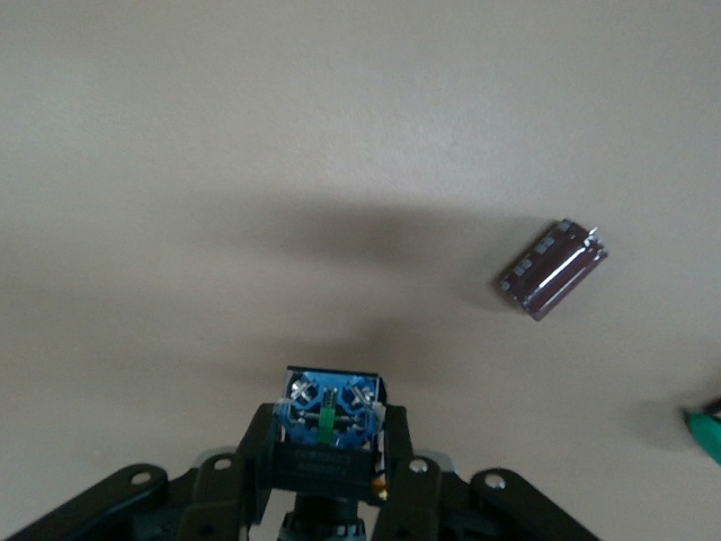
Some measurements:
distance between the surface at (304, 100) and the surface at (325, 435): 7.2 inches
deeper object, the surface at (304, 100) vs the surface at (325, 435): the surface at (304, 100)
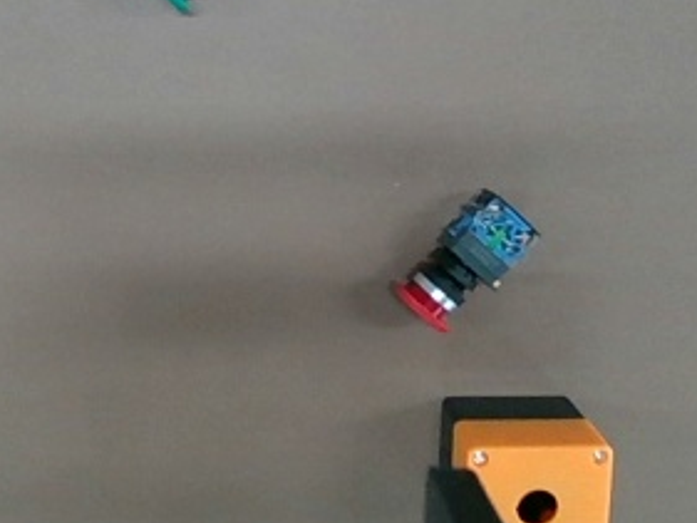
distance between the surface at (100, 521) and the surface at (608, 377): 12.4 inches
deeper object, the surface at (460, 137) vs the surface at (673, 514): the surface at (673, 514)
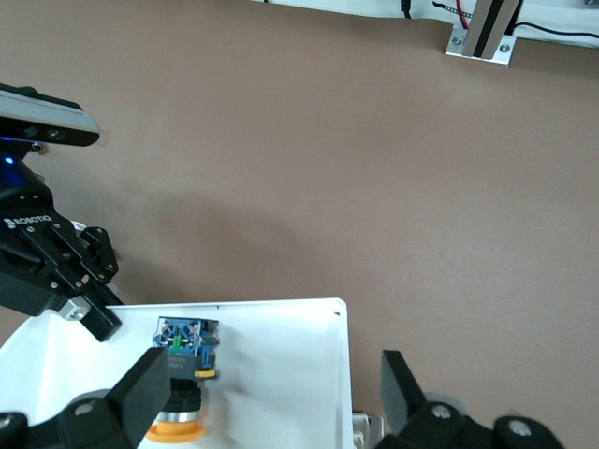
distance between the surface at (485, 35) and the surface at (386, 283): 12.7 inches
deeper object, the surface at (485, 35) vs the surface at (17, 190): the surface at (485, 35)
